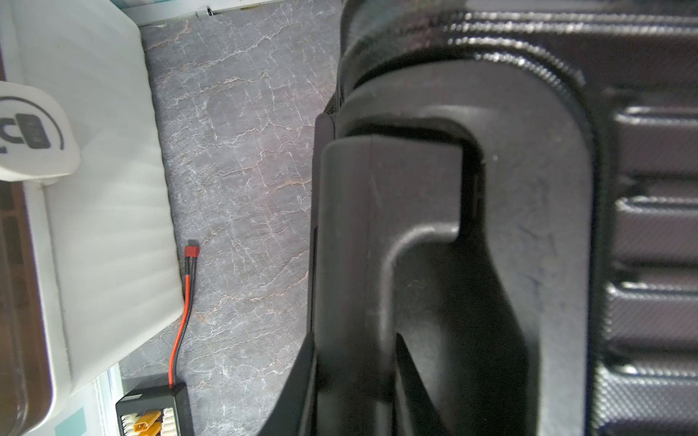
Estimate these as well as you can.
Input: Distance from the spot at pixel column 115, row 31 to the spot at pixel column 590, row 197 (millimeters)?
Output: 351 mm
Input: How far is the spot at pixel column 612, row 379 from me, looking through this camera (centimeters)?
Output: 6.7 cm
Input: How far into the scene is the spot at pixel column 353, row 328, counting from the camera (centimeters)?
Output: 6.9 cm
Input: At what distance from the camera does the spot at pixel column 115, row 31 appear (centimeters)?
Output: 22.1 cm
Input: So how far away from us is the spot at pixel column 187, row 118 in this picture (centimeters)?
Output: 26.9 cm
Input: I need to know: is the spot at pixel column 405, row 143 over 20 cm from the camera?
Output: No
